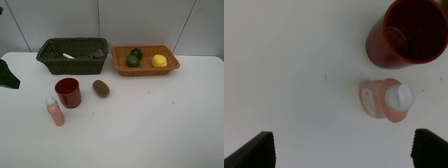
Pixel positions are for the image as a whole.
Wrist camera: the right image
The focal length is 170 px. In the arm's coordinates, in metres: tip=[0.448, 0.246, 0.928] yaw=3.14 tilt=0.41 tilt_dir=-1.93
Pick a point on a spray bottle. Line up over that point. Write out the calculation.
Spray bottle: pixel (381, 100)
Spot straight below the gripper: (320, 101)
Error right in the picture ≈ 0.063 m
Error up in the picture ≈ 0.012 m
Picture right, in the arm's axes = (cos(yaw), sin(yaw)) = (cos(3.14), sin(3.14)) = (-1.000, 0.002)
Picture up, in the arm's axes = (-sin(yaw), cos(yaw)) = (-0.002, -1.000)
Move = error right × picture right + error up × picture up = 0.063 × (-1.000, 0.002) + 0.012 × (-0.002, -1.000) = (-0.063, -0.012) m
Goal = tip + move = (0.448, 0.246) + (-0.063, -0.012) = (0.385, 0.234) m
Length of the move = √((-0.063)² + (-0.012)²) = 0.064 m
Lined up to begin with (within 0.02 m)? 0.064 ≥ 0.02, so no
